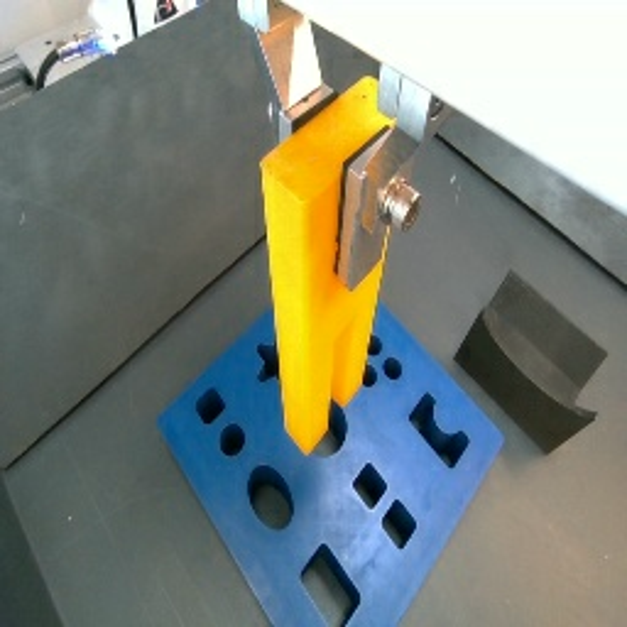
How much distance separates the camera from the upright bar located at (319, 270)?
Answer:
~137 millimetres
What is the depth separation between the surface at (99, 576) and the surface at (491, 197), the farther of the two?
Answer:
~220 millimetres
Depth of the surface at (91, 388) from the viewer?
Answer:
~399 millimetres
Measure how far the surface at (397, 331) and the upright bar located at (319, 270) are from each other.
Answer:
~273 millimetres
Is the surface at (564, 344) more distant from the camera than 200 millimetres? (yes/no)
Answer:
yes
